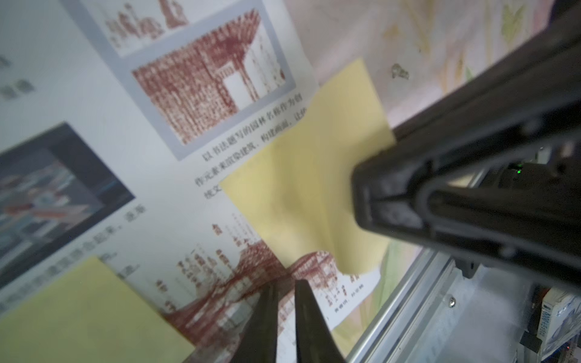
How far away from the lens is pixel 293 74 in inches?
3.15

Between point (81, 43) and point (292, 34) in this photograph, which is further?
point (292, 34)

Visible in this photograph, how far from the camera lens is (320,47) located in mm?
86

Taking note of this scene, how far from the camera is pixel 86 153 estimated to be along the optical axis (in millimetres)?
55

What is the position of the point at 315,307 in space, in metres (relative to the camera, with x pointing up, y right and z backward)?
(-0.045, 0.010, -0.076)

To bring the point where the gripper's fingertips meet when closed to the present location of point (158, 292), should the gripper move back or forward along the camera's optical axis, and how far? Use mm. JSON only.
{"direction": "back", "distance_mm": 26}

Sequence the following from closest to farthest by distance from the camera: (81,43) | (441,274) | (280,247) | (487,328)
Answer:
(81,43)
(280,247)
(441,274)
(487,328)

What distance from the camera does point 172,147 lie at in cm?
6.4

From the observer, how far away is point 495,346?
0.32m

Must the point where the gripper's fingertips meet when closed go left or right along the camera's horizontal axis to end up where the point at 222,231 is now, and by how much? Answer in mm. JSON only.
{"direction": "left", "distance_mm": 25}

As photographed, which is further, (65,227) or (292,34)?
(292,34)

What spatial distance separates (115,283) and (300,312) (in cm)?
6.1

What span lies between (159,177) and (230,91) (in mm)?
35

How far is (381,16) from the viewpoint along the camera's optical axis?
0.331 ft

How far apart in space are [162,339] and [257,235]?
47 mm

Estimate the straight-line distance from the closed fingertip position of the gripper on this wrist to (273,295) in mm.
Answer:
14

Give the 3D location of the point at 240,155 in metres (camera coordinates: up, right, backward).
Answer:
(0.008, -0.017, -0.075)

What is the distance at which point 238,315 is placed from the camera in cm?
8.7

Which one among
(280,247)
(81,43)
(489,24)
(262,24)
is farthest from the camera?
(489,24)

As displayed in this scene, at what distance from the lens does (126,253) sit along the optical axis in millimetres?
63

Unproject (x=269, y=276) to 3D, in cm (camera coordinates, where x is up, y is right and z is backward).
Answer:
(-4.2, -0.8, -9.2)

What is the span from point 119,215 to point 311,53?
0.286 feet

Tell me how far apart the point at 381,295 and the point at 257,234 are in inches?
4.59

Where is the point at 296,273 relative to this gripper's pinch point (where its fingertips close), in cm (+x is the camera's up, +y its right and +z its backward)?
(0.8, 0.4, -0.3)

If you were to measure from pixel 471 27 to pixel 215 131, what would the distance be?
19.3 centimetres

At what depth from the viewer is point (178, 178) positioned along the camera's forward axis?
0.218 feet

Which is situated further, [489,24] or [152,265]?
[489,24]
